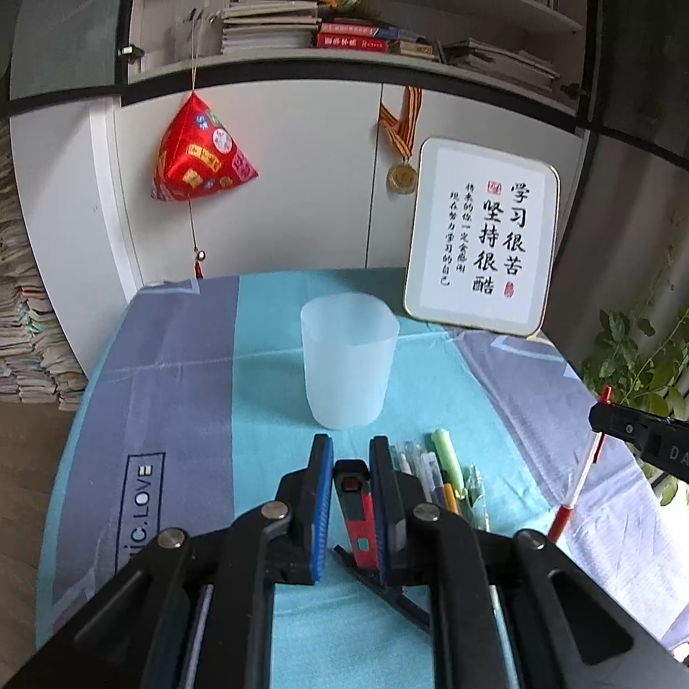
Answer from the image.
the white framed calligraphy board at (483, 238) or the frosted translucent plastic cup at (349, 367) nearer to camera
(A) the white framed calligraphy board
(B) the frosted translucent plastic cup
(B) the frosted translucent plastic cup
How long do you think the frosted translucent plastic cup at (349, 367) is?
(A) 11.4 centimeters
(B) 7.0 centimeters
(A) 11.4 centimeters
What's the grasp width for the frosted translucent plastic cup at (349, 367)?
(A) 6.8 centimeters
(B) 11.8 centimeters
(A) 6.8 centimeters
Is the red cutter at (356, 511) or is the tabletop at (199, 387) the farther one from the camera?
(A) the red cutter
(B) the tabletop
(B) the tabletop
